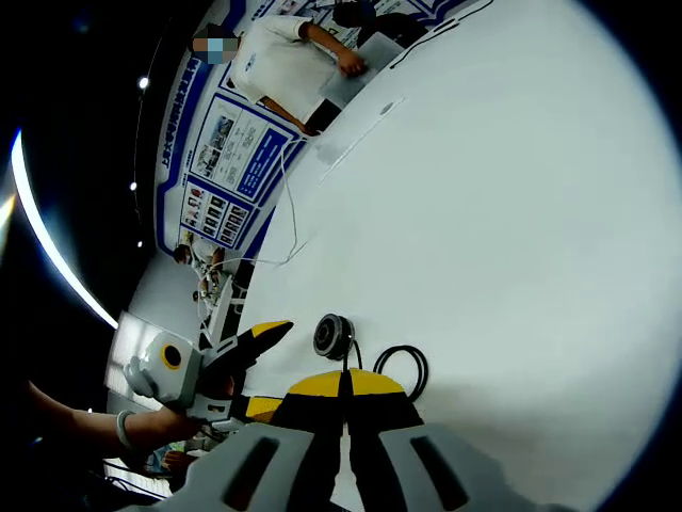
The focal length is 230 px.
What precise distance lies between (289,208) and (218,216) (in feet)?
9.130

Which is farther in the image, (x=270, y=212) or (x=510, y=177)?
(x=270, y=212)

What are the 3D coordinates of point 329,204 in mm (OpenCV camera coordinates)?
(-28, -108, 404)

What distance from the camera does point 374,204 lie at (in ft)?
0.891

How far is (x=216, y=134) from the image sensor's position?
1.910 m

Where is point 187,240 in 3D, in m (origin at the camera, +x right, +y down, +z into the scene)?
(-2.778, -0.396, 3.244)

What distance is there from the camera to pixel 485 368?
0.096 meters

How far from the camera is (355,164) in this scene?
0.389 meters

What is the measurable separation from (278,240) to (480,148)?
0.567 meters

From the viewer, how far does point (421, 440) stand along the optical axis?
49 millimetres

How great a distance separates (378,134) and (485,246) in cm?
33.0

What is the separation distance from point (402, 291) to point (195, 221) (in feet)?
12.183

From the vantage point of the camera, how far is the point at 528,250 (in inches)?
3.96

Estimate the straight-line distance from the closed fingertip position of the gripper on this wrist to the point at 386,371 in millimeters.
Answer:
41

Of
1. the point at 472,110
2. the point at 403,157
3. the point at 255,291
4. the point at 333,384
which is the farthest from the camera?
the point at 255,291

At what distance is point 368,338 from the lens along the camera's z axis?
184 millimetres

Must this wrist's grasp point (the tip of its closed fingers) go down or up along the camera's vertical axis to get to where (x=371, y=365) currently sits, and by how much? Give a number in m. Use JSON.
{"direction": "down", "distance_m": 0.020}

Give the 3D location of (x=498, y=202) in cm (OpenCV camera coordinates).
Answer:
(10.8, -4.3, 12.9)

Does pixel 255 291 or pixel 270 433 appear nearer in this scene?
pixel 270 433

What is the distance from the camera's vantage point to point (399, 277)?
0.185 meters

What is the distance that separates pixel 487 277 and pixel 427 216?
0.085 metres

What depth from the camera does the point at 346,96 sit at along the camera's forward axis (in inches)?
35.02

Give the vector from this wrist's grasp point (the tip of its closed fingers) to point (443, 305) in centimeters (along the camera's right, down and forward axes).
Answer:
(6.2, -3.3, 1.3)

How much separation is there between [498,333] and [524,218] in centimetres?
7.4

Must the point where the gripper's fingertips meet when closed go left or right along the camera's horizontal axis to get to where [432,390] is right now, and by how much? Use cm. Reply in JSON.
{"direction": "right", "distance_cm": 4.9}

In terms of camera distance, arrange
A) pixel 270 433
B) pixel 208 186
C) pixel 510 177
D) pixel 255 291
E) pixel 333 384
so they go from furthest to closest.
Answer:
pixel 208 186
pixel 255 291
pixel 510 177
pixel 333 384
pixel 270 433

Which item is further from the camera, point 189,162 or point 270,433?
point 189,162
